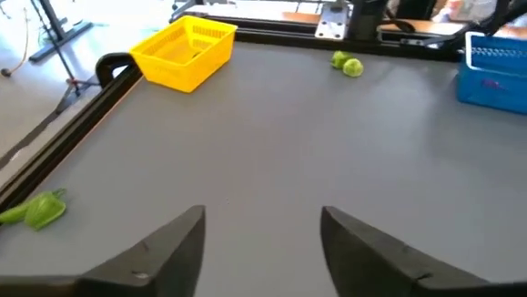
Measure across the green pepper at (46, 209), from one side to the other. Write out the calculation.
Real size ~ 3.1 cm
Opposite edges: (37, 195), (53, 220)
Apparent size = sqrt((53 - 37)**2 + (220 - 195)**2) = 30 px
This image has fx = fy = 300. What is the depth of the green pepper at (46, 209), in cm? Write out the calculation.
Depth = focal length * real size / apparent size = 300 * 3.1 / 30 = 31.0 cm
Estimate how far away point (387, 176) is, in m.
0.336
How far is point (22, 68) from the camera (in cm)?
222.9
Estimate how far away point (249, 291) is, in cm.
25.4
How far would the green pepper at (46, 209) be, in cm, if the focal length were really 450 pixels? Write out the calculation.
Depth = focal length * real size / apparent size = 450 * 3.1 / 30 = 46.5 cm
